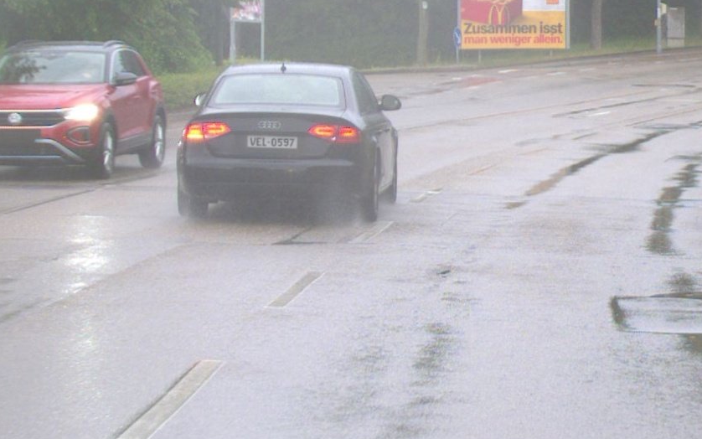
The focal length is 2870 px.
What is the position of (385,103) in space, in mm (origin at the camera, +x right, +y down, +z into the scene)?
(295, -986, 24628)

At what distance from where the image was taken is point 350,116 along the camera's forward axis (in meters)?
24.3

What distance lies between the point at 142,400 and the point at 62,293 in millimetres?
5294

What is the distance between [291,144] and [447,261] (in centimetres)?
402

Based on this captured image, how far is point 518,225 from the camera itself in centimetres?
2483

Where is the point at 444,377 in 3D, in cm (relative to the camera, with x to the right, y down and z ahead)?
(43, 73, 1334)

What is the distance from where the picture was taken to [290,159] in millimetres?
24321

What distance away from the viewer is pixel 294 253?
20.9m

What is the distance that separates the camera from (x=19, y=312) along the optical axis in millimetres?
16209

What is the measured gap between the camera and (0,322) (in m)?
15.4

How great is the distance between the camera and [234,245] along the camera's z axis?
2180cm

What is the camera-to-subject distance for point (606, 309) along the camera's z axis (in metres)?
17.0

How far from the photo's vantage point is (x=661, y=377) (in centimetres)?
1363

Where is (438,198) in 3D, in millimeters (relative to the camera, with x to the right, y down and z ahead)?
(863, -204, 28431)
